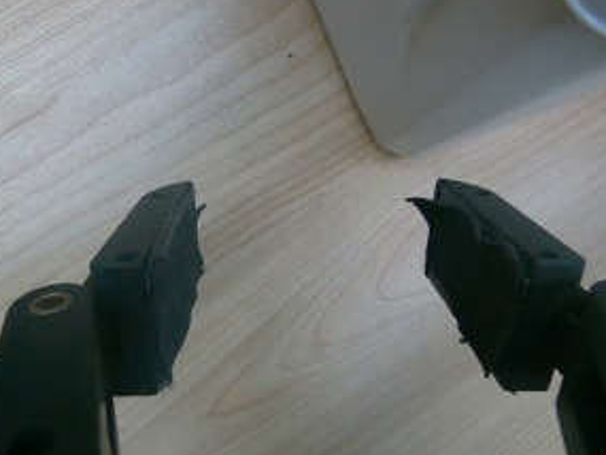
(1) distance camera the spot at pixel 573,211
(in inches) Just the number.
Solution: 7.7
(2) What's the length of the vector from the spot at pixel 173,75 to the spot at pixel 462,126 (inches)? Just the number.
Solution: 4.2
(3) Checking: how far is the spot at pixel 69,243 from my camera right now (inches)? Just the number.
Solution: 6.5
